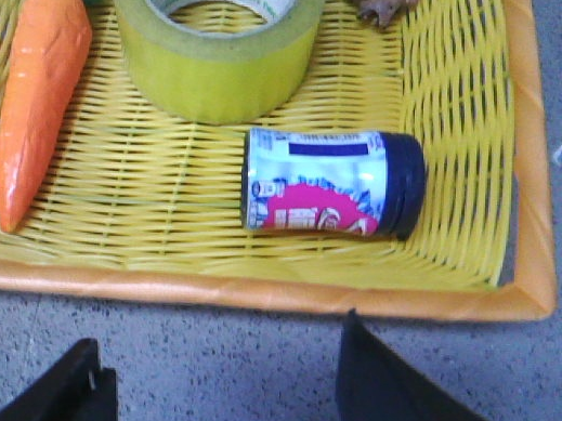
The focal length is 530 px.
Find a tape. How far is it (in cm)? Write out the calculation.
Location: (217, 78)
Edge pixels: (125, 52), (311, 52)
Size in the image = 311 - 125 = 186 px
Real size ~ 9.8 cm
Distance = focal length * real size / size in the image = 530 * 9.8 / 186 = 27.9 cm
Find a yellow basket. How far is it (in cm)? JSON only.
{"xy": [134, 218], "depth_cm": 27.5}
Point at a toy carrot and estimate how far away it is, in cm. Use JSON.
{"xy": [50, 45], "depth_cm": 28.2}
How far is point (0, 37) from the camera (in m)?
0.301
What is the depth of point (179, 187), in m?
0.282
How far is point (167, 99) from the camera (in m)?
0.291
